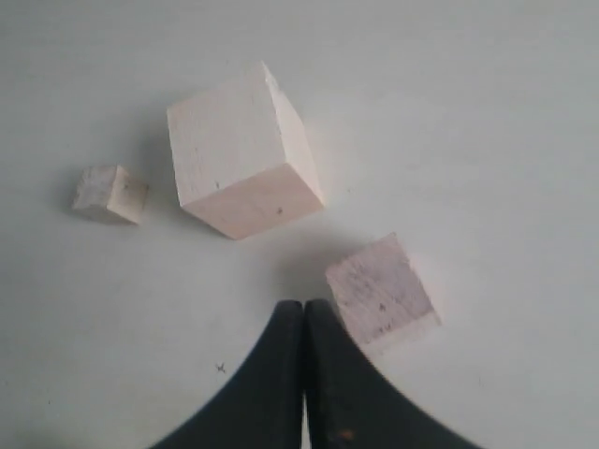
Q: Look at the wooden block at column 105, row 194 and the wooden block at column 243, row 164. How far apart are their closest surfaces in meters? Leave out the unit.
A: 0.08
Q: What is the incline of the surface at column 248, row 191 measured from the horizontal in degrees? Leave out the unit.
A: 89
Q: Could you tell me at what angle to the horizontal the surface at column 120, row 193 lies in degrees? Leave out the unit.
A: 90
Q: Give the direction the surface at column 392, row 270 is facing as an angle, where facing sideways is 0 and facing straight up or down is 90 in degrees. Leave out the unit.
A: 85
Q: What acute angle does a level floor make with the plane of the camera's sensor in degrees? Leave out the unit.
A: 27
